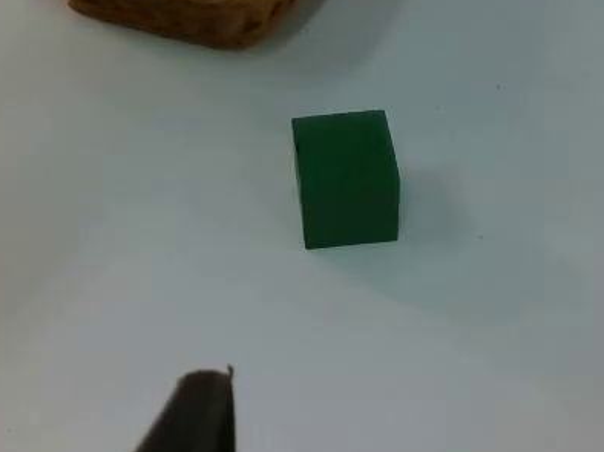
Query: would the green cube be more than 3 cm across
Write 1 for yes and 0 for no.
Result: 1
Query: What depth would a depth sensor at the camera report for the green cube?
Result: 45.4 cm
